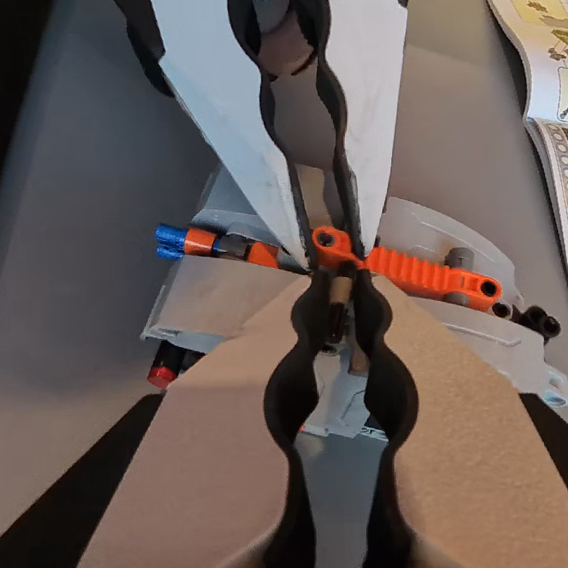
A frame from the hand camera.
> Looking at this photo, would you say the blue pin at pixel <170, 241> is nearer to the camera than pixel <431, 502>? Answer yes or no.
No
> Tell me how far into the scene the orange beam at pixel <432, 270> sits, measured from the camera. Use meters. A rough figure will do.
0.16 m from the camera.
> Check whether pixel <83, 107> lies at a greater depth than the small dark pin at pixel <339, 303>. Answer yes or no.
Yes
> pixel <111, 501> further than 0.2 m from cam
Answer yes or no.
No
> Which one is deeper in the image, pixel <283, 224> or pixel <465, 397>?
Pixel <283, 224> is the more distant one.
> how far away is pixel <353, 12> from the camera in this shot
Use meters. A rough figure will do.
0.15 m.
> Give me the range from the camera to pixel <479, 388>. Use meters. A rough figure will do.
Looks like 0.09 m.
